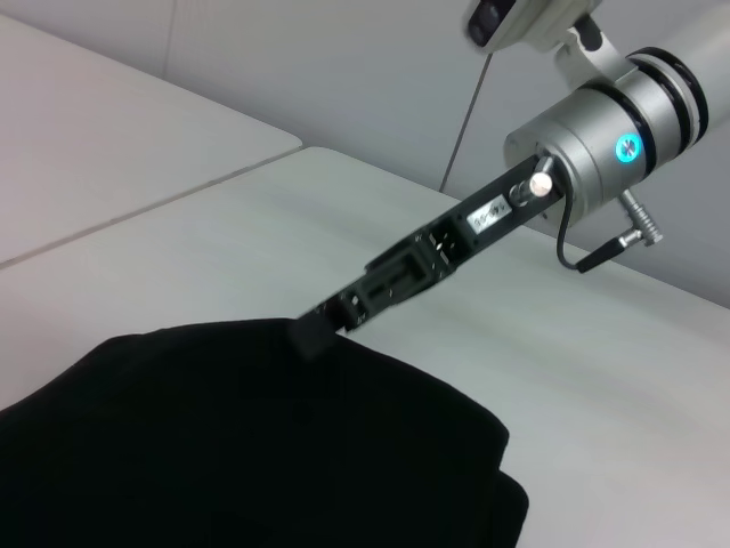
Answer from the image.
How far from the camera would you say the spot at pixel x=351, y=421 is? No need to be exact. Around 36 cm
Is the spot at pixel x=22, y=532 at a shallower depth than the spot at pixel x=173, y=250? Yes
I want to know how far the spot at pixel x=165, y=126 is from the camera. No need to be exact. Around 71 cm
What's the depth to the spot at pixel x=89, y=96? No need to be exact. Around 72 cm
